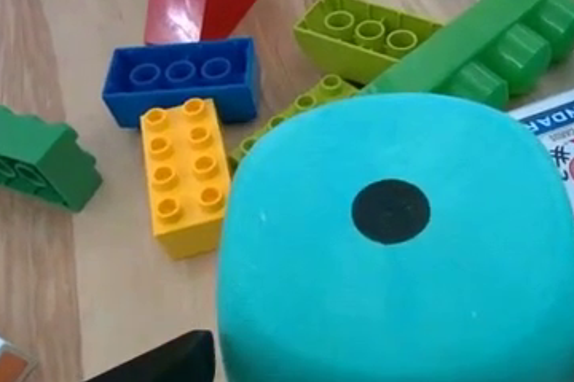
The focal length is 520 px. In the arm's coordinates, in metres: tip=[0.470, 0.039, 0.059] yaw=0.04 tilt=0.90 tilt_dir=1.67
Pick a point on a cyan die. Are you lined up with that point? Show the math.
Cyan die: pixel (402, 298)
Spot straight below the gripper: (406, 353)
Gap right in the image ≈ 0.000 m
Gap up in the image ≈ 0.003 m
Image right, in the arm's axes = (cos(yaw), sin(yaw)) = (cos(0.04), sin(0.04)) = (0.999, 0.040)
Image up, in the arm's axes = (-sin(yaw), cos(yaw)) = (-0.040, 0.999)
Move = gap right × image right + gap up × image up = 0.000 × (0.999, 0.040) + 0.003 × (-0.040, 0.999) = (0.000, 0.003) m
Goal = tip + move = (0.470, 0.039) + (0.000, 0.003) = (0.470, 0.042) m
Length of the move = √(0.000² + 0.003²) = 0.003 m
Lined up (within 0.02 m)? 0.003 < 0.02, so yes
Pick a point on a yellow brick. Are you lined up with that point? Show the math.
Yellow brick: pixel (182, 169)
Spot straight below the gripper: (406, 353)
Gap right in the image ≈ -0.081 m
Gap up in the image ≈ 0.094 m
Image right, in the arm's axes = (cos(yaw), sin(yaw)) = (cos(0.04), sin(0.04)) = (0.999, 0.040)
Image up, in the arm's axes = (-sin(yaw), cos(yaw)) = (-0.040, 0.999)
Move = gap right × image right + gap up × image up = -0.081 × (0.999, 0.040) + 0.094 × (-0.040, 0.999) = (-0.085, 0.091) m
Goal = tip + move = (0.470, 0.039) + (-0.085, 0.091) = (0.385, 0.130) m
Length of the move = √((-0.085)² + 0.091²) = 0.125 m
Lined up (within 0.02 m)? 0.125 ≥ 0.02, so no
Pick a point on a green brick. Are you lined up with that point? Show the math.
Green brick: pixel (10, 144)
Spot straight below the gripper: (406, 353)
Gap right in the image ≈ -0.147 m
Gap up in the image ≈ 0.101 m
Image right, in the arm's axes = (cos(yaw), sin(yaw)) = (cos(0.04), sin(0.04)) = (0.999, 0.040)
Image up, in the arm's axes = (-sin(yaw), cos(yaw)) = (-0.040, 0.999)
Move = gap right × image right + gap up × image up = -0.147 × (0.999, 0.040) + 0.101 × (-0.040, 0.999) = (-0.151, 0.095) m
Goal = tip + move = (0.470, 0.039) + (-0.151, 0.095) = (0.319, 0.134) m
Length of the move = √((-0.151)² + 0.095²) = 0.178 m
Lined up (within 0.02 m)? 0.178 ≥ 0.02, so no
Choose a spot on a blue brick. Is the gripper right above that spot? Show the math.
Blue brick: pixel (177, 77)
Spot straight below the gripper: (406, 353)
Gap right in the image ≈ -0.094 m
Gap up in the image ≈ 0.150 m
Image right, in the arm's axes = (cos(yaw), sin(yaw)) = (cos(0.04), sin(0.04)) = (0.999, 0.040)
Image up, in the arm's axes = (-sin(yaw), cos(yaw)) = (-0.040, 0.999)
Move = gap right × image right + gap up × image up = -0.094 × (0.999, 0.040) + 0.150 × (-0.040, 0.999) = (-0.100, 0.146) m
Goal = tip + move = (0.470, 0.039) + (-0.100, 0.146) = (0.370, 0.185) m
Length of the move = √((-0.100)² + 0.146²) = 0.177 m
Lined up (within 0.02 m)? 0.177 ≥ 0.02, so no
